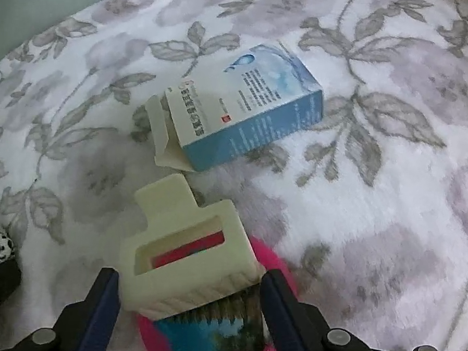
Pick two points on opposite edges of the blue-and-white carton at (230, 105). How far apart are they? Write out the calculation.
Actual span: about 4.3 cm
Endpoints: (216, 70), (249, 151)
Span in the image = sqrt((249 - 216)^2 + (151 - 70)^2) = 87 px
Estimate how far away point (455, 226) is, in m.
0.104
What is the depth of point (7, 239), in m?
0.180
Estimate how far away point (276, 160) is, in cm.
15.0
